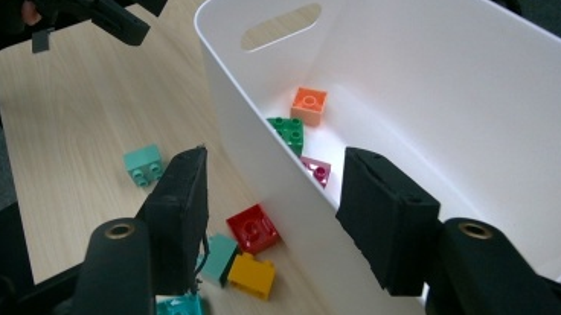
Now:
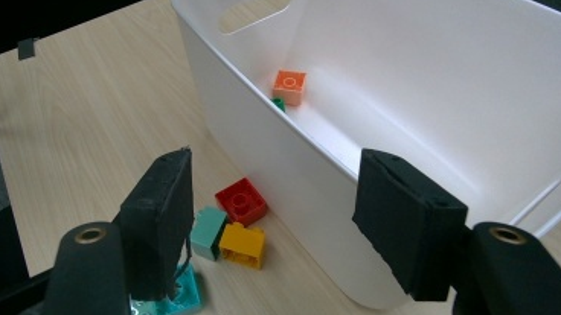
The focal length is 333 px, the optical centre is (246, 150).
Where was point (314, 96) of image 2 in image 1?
[334, 117]
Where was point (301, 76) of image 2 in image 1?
[321, 95]
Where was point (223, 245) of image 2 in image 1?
[232, 278]
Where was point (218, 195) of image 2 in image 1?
[230, 221]
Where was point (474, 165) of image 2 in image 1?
[498, 209]
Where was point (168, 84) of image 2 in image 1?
[183, 90]
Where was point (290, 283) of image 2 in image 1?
out of view
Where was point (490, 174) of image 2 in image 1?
[514, 221]
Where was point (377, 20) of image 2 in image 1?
[408, 47]
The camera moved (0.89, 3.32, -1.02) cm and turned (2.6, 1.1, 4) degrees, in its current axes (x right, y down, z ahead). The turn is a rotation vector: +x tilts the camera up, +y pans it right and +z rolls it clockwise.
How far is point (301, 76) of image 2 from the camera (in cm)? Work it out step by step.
Match in image 1: (321, 95)
Lens distortion: small
Corrected for the turn = (321, 95) rotated by (-2.6, -1.1, -4) degrees = (310, 106)
Parallax in y = 106 - 76 = 30 px
Pixels from centre = 106 - 150 = -44 px
Depth = (focal length * move down - pixels from centre * move ahead) / parallax = (333 * 3.32 - (-44) * (-1.02)) / 30 = (1105.56 - 44.88) / 30 = 1060.68 / 30 = 35.4 cm
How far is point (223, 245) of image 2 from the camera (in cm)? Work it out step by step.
Match in image 1: (232, 278)
Lens distortion: small
Corrected for the turn = (232, 278) rotated by (-2.6, -1.1, -4) degrees = (235, 297)
Parallax in y = 297 - 245 = 52 px
Pixels from centre = 297 - 150 = 147 px
Depth = (focal length * move down - pixels from centre * move ahead) / parallax = (333 * 3.32 - 147 * (-1.02)) / 52 = (1105.56 - (-149.94)) / 52 = 1255.5 / 52 = 24.1 cm
